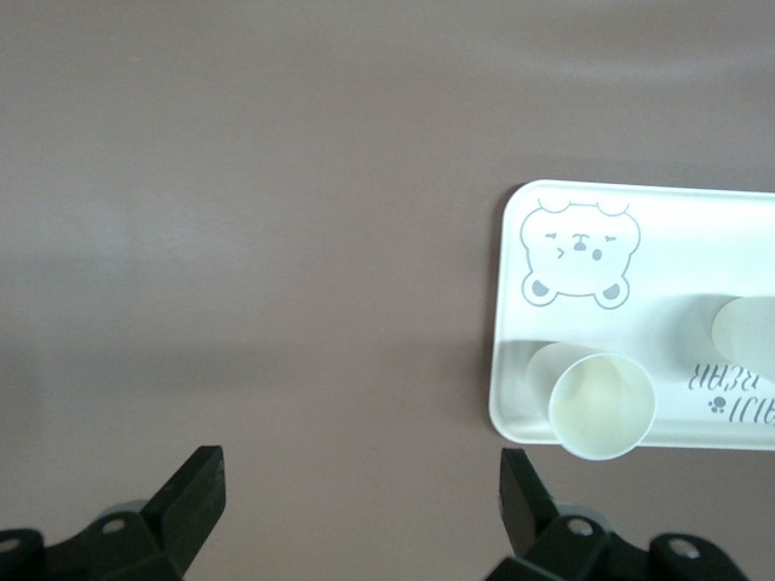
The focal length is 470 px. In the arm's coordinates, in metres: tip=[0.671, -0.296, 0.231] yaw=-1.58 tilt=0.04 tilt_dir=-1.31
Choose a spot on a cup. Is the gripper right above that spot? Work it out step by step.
Cup: pixel (744, 323)
Spot straight below the gripper: (368, 348)
Offset right in the image ~ 0.298 m
Offset up in the image ~ 0.018 m
Image right, in the arm's axes = (cos(yaw), sin(yaw)) = (cos(-1.58), sin(-1.58)) = (-0.009, -1.000)
Image up, in the arm's axes = (-sin(yaw), cos(yaw)) = (1.000, -0.009)
Move = offset right * image right + offset up * image up = 0.298 * (-0.009, -1.000) + 0.018 * (1.000, -0.009) = (0.015, -0.298) m
Goal = tip + move = (0.671, -0.296) + (0.015, -0.298) = (0.686, -0.594) m
Length of the move = sqrt(0.015**2 + (-0.298)**2) = 0.298 m
Lined up (within 0.02 m)? 0.298 >= 0.02, so no
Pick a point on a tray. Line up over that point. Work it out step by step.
Tray: pixel (620, 269)
Spot straight below the gripper: (368, 348)
Offset right in the image ~ 0.215 m
Offset up in the image ~ 0.062 m
Image right, in the arm's axes = (cos(yaw), sin(yaw)) = (cos(-1.58), sin(-1.58)) = (-0.009, -1.000)
Image up, in the arm's axes = (-sin(yaw), cos(yaw)) = (1.000, -0.009)
Move = offset right * image right + offset up * image up = 0.215 * (-0.009, -1.000) + 0.062 * (1.000, -0.009) = (0.060, -0.216) m
Goal = tip + move = (0.671, -0.296) + (0.060, -0.216) = (0.731, -0.512) m
Length of the move = sqrt(0.060**2 + (-0.216)**2) = 0.224 m
Lined up before the move (within 0.02 m)? 0.224 >= 0.02, so no
